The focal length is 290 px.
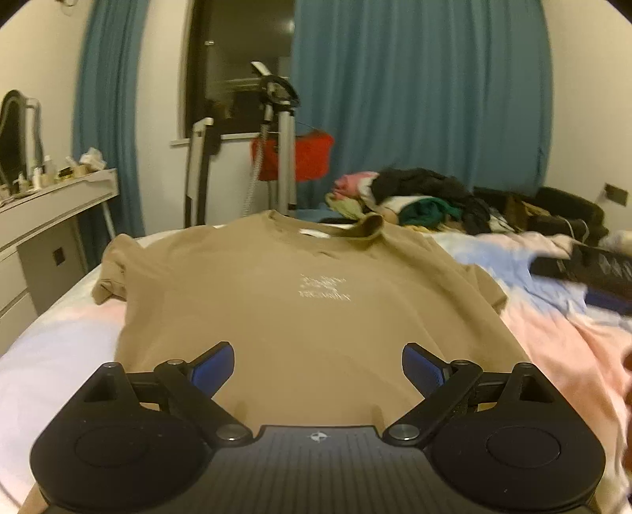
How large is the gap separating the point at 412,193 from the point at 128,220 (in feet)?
5.019

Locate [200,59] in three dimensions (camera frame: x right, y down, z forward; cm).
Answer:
(-69.1, -124.8, 131.1)

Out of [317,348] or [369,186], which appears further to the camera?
[369,186]

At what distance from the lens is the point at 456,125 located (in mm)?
1385

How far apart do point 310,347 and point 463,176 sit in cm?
163.5

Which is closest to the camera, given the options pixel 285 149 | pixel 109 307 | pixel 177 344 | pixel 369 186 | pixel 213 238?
pixel 177 344

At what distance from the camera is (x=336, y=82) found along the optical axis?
1.277m

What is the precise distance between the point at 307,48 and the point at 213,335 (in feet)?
4.791

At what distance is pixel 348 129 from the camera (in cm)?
139.1

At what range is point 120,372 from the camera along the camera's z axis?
0.075 metres

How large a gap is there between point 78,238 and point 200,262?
63.17 inches

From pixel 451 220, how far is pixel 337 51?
101.4cm

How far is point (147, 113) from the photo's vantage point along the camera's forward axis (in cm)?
130.8

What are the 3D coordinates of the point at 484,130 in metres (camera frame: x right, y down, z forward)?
(0.971, -0.827, 1.393)

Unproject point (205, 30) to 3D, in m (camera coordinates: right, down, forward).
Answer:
(-0.670, -1.435, 1.222)

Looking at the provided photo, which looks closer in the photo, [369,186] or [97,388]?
[97,388]

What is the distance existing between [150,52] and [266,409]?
1884mm

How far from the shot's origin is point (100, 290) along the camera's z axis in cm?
30.4

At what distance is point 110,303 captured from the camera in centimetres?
31.5

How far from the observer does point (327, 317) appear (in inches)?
12.08

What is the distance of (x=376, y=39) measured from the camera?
1.174 meters

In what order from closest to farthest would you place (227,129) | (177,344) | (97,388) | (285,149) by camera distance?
(97,388)
(177,344)
(285,149)
(227,129)

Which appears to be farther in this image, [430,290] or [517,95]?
[517,95]
